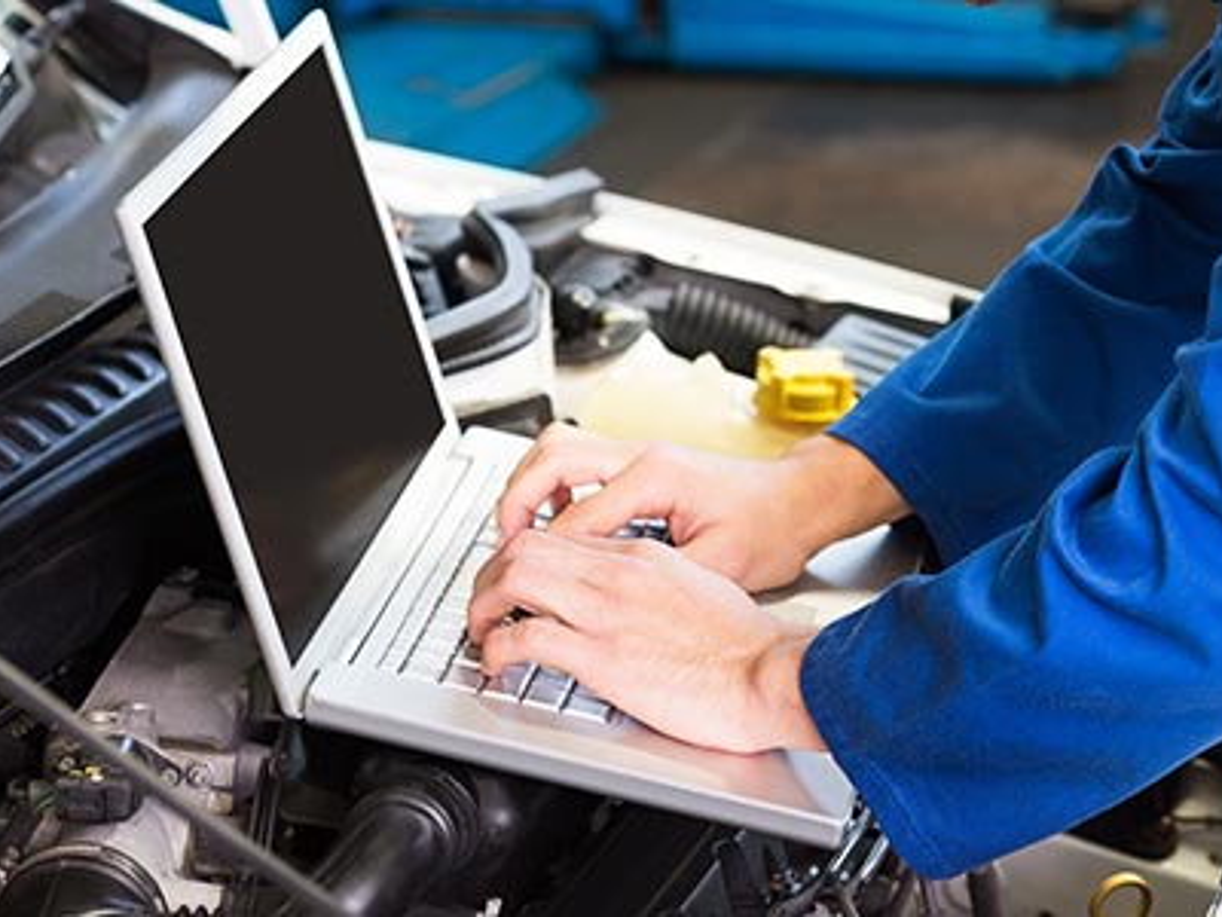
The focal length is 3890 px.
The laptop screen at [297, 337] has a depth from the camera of 1.93 meters.
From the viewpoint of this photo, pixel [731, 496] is 2.03 meters away.
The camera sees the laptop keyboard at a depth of 1.96 meters.
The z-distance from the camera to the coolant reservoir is 2.39 meters.
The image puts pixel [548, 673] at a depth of 1.90 meters.
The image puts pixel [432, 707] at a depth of 1.88 meters.
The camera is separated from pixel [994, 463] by 2.10 meters.
